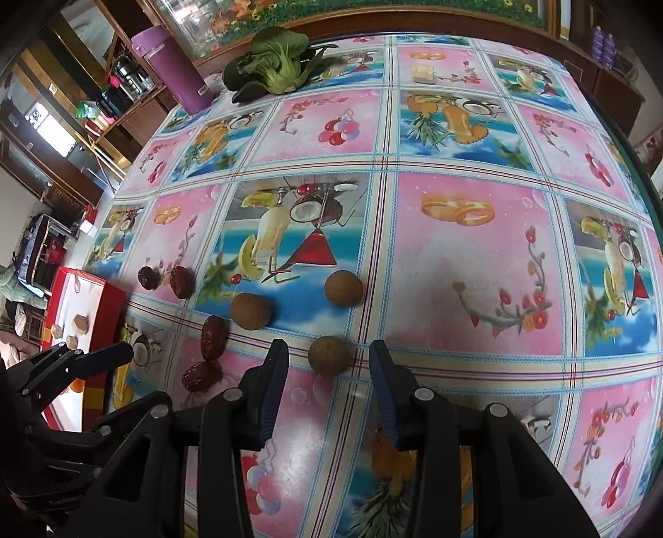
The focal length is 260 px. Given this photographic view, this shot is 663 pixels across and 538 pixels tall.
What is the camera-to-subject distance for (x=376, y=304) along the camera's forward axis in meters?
0.149

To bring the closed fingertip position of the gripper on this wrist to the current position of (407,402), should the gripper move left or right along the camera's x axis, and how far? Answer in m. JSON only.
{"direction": "right", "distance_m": 0.024}

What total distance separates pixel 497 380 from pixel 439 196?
0.418ft

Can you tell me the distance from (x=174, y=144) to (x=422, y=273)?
42.3 cm

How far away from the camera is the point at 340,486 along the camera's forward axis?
11.1cm

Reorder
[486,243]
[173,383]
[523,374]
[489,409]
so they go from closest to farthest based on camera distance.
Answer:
1. [489,409]
2. [523,374]
3. [486,243]
4. [173,383]

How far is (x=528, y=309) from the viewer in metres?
0.121

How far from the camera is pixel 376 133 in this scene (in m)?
0.201

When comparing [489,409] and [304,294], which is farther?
[304,294]

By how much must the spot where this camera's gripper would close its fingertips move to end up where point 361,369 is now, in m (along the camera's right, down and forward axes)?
(0.017, 0.014, 0.008)

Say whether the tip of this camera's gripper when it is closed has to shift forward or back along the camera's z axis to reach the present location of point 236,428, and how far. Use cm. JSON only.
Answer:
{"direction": "back", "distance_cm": 6.6}

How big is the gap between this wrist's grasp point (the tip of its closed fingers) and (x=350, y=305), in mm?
28

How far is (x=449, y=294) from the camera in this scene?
0.139m

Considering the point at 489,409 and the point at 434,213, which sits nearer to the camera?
the point at 489,409

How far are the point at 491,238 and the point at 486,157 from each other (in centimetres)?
8.1

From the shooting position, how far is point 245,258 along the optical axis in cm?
18.6

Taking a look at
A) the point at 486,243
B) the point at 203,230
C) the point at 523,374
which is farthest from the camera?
the point at 203,230

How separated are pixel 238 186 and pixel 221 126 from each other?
0.164 meters

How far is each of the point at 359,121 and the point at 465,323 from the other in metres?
0.205

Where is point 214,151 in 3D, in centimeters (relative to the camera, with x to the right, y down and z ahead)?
(-14.0, -15.8, 26.4)

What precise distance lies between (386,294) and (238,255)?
0.116 metres

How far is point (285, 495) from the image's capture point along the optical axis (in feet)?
0.374

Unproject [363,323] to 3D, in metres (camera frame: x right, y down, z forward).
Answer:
(0.020, 0.026, 0.146)

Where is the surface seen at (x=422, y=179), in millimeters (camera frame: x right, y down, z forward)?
(69, -75, 171)

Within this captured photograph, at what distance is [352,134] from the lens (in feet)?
0.683

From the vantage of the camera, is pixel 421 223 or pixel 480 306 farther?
pixel 421 223

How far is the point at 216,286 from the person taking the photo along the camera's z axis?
185 mm
